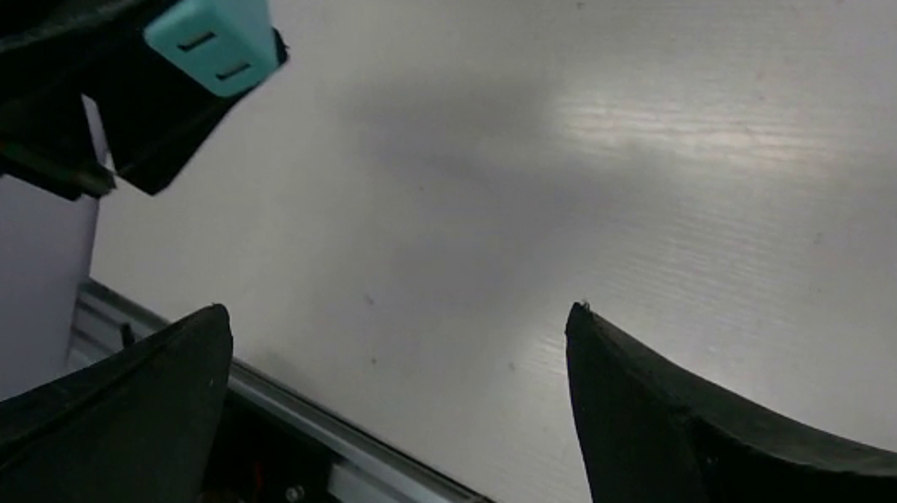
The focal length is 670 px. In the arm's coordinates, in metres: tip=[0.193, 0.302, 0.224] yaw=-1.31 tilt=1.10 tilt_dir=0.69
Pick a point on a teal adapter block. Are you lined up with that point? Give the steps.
Teal adapter block: pixel (215, 32)
Where the gripper would land if lowered vertically: (699, 305)
Error right in the image ≈ -0.072 m
Error up in the image ≈ 0.087 m
Image right, in the arm's axes = (cos(yaw), sin(yaw)) = (cos(-1.31), sin(-1.31)) = (0.258, -0.966)
Image up, in the arm's axes = (-sin(yaw), cos(yaw)) = (0.966, 0.258)
Move = error right × image right + error up × image up = -0.072 × (0.258, -0.966) + 0.087 × (0.966, 0.258) = (0.065, 0.092) m
New position = tip + move = (0.193, 0.302) + (0.065, 0.092) = (0.258, 0.394) m
Distance to move = √(0.065² + 0.092²) = 0.113 m
Lined up (within 0.02 m)? 0.113 ≥ 0.02, so no
